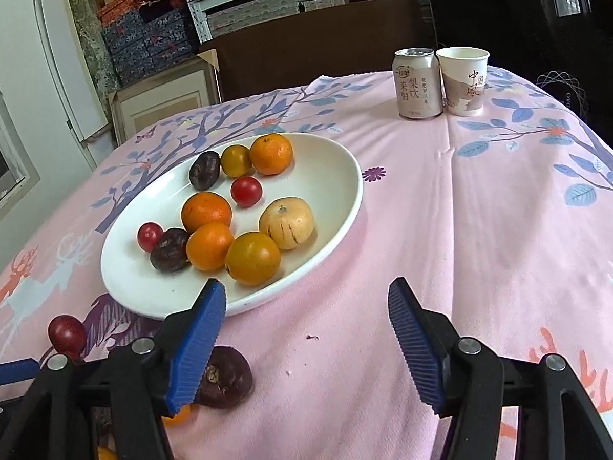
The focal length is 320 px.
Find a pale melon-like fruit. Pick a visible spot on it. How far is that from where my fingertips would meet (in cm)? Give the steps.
Where the fingertips would meet: at (311, 290), depth ≈ 12.9 cm
Pale melon-like fruit: at (286, 215), depth ≈ 22.9 cm
Ahead = object depth - fingertip depth = 22.9 - 12.9 = 10.0 cm
Right of the fingertips ≈ -1.7 cm
Down from the fingertips ≈ -2.8 cm
Total distance = √(ahead² + right² + down²) = √(10.0² + (-1.7)² + (-2.8)²) = 10.5 cm
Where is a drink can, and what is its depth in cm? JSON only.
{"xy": [418, 82], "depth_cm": 36.6}
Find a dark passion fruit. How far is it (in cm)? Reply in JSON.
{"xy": [224, 377], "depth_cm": 15.6}
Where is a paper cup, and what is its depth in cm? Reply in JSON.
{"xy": [462, 79], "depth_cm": 34.3}
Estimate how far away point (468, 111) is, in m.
0.368
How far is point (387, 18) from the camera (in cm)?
97.5
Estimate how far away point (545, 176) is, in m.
0.226
